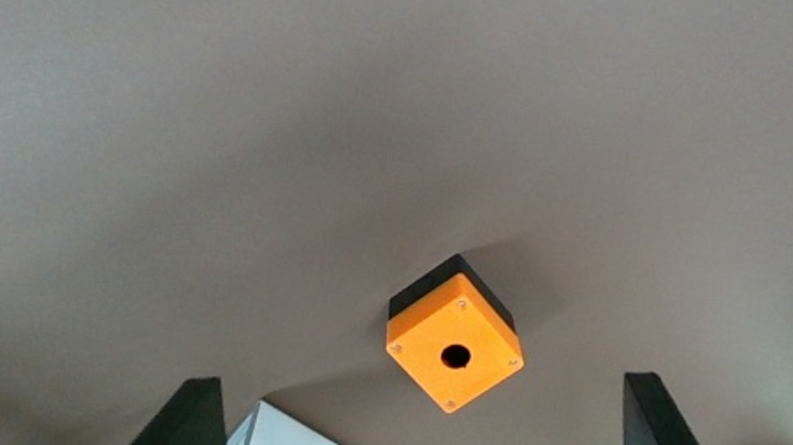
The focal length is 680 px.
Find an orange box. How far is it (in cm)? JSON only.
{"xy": [451, 331], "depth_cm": 48.7}
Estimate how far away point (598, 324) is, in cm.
56.9
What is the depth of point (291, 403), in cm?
57.2
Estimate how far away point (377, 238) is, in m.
0.529
